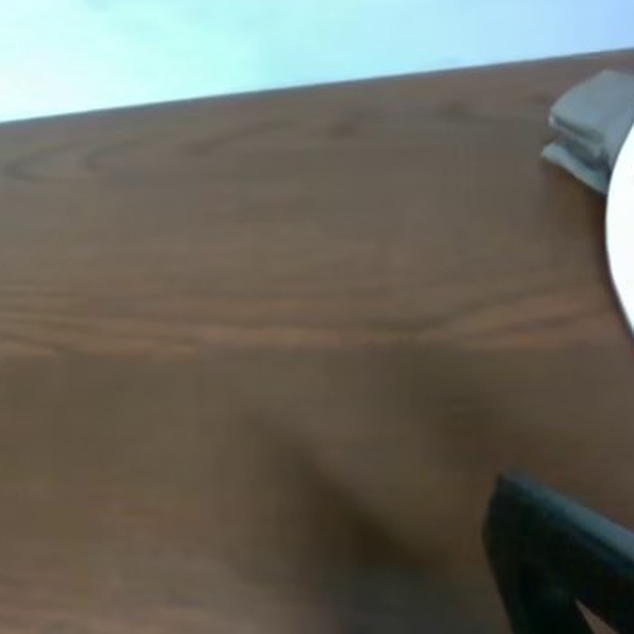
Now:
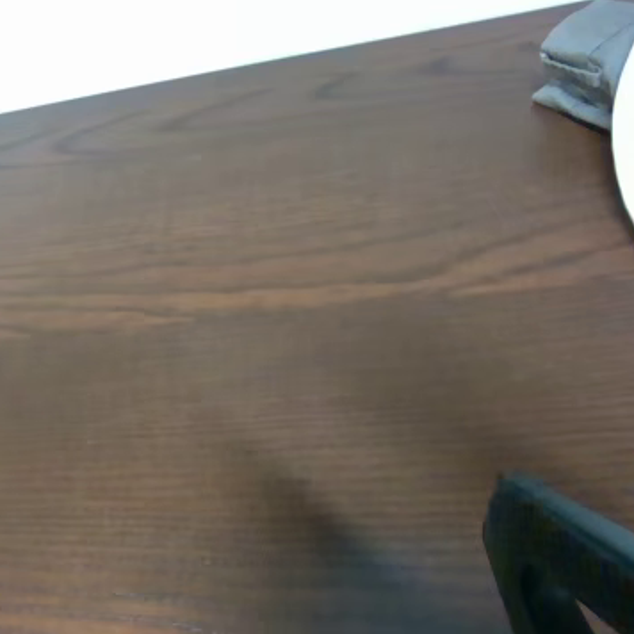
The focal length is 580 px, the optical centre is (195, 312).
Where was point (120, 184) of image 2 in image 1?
[149, 206]
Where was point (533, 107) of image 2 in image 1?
[541, 163]
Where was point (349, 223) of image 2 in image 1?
[364, 267]
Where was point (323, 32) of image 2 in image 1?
[345, 64]
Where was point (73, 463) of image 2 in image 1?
[113, 482]
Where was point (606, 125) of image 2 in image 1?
[603, 191]
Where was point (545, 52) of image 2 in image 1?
[554, 116]
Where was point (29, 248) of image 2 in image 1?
[63, 266]
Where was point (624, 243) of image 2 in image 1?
[607, 309]
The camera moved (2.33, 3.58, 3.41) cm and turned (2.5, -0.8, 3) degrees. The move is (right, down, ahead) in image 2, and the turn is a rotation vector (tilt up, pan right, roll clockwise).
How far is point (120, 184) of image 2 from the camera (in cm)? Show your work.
Match in image 1: (149, 206)
Lens distortion: small
With the camera's turn undone = (149, 206) rotated by (-2.5, 0.8, -3) degrees = (153, 234)
Disparity in y = 234 - 184 = 50 px
Pixels from centre = 234 - 312 = -78 px
Depth = (focal length * move down - pixels from centre * move ahead) / disparity = (580 * 3.58 - (-78) * 3.41) / 50 = (2076.4 - (-265.98)) / 50 = 2342.38 / 50 = 46.8 cm
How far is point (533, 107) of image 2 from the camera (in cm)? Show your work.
Match in image 1: (541, 163)
Lens distortion: small
With the camera's turn undone = (541, 163) rotated by (-2.5, 0.8, -3) degrees = (541, 171)
Disparity in y = 171 - 107 = 64 px
Pixels from centre = 171 - 312 = -141 px
Depth = (focal length * move down - pixels from centre * move ahead) / disparity = (580 * 3.58 - (-141) * 3.41) / 64 = (2076.4 - (-480.81)) / 64 = 2557.21 / 64 = 40.0 cm
